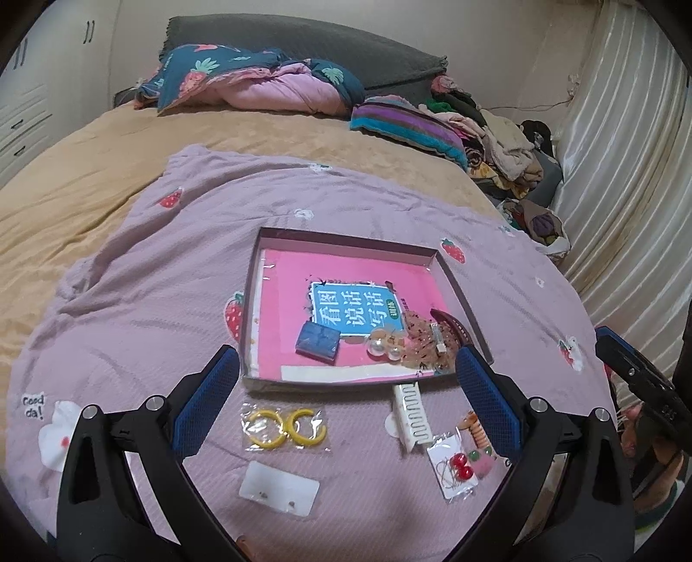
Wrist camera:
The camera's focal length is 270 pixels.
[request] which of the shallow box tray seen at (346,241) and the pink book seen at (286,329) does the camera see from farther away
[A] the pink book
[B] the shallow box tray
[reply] B
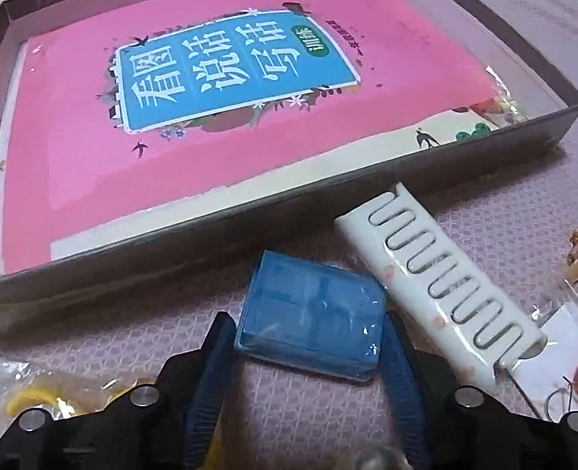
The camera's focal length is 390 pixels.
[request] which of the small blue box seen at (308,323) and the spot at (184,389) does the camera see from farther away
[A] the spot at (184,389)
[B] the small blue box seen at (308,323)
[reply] B
